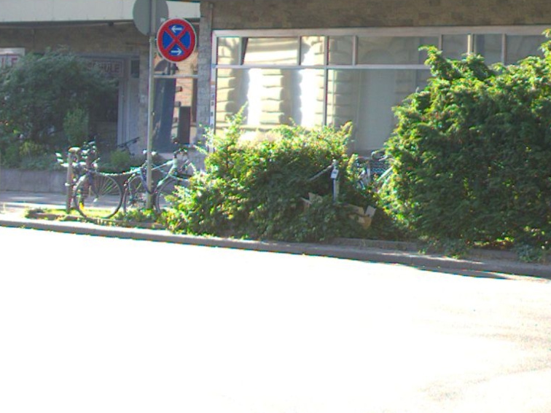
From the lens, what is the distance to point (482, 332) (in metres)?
17.7

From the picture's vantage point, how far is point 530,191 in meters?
27.1

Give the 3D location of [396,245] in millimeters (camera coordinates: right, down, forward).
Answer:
(1405, 444, 28828)

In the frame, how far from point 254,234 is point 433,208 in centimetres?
364

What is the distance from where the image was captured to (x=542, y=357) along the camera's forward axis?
16016 mm

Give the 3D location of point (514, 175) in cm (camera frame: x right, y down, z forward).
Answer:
(263, -34, 2729)

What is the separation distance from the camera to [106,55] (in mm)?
58960

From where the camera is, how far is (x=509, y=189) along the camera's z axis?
27.3 meters

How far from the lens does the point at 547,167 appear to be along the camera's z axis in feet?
88.1

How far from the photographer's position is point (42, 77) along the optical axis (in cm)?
4855

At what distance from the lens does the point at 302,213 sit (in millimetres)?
30346

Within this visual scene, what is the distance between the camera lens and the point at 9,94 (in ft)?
159

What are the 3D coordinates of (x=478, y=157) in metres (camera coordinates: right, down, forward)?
(2.25, -0.54, 27.62)
